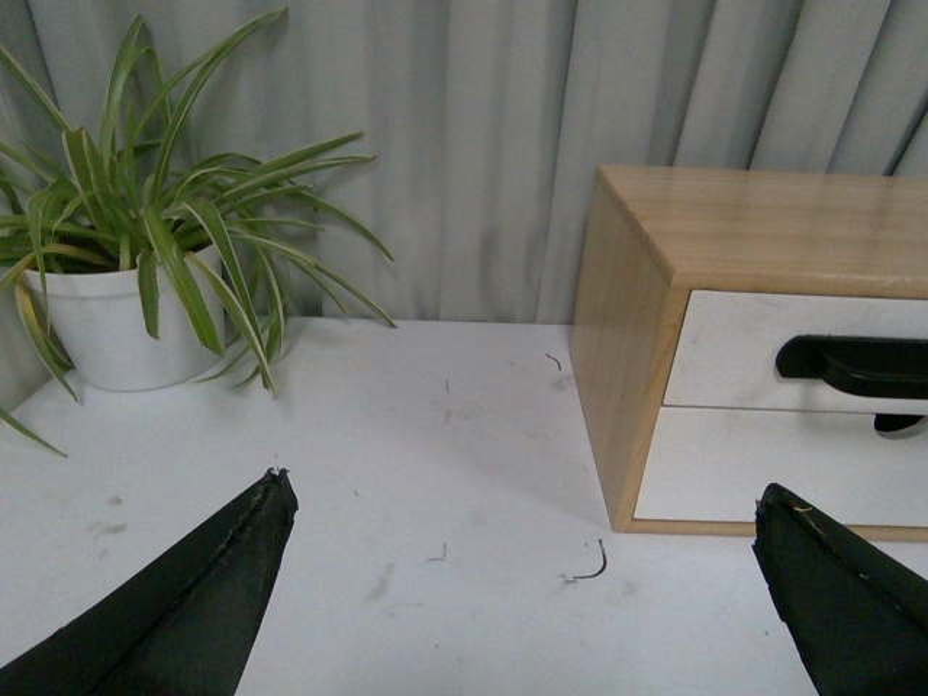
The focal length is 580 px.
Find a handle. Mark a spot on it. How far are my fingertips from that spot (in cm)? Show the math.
Where the fingertips would meet: at (514, 478), depth ≈ 10.2 cm
Handle: at (888, 369), depth ≈ 32.5 cm
Forward = object depth - fingertip depth = 32.5 - 10.2 = 22.3 cm
Right of the fingertips ≈ 23.1 cm
Down from the fingertips ≈ -1.4 cm
Distance = √(forward² + right² + down²) = √(22.3² + 23.1² + (-1.4)²) = 32.1 cm
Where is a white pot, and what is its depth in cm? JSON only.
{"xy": [94, 308], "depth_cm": 48.8}
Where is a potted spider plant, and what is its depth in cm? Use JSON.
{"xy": [168, 239], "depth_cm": 46.5}
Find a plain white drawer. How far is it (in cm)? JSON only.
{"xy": [732, 334], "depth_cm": 33.5}
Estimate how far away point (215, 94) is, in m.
0.570
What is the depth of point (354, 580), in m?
0.386
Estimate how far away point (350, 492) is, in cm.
45.7
